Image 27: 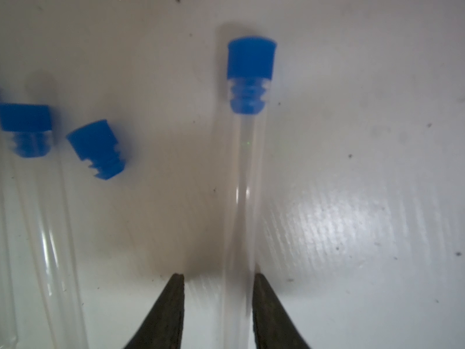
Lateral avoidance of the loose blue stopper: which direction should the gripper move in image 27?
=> right
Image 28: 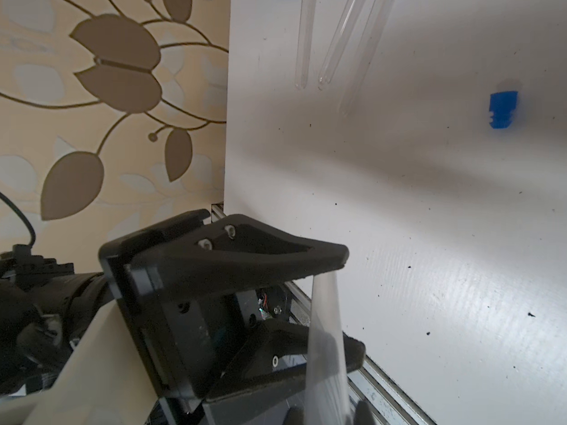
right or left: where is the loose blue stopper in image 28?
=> right
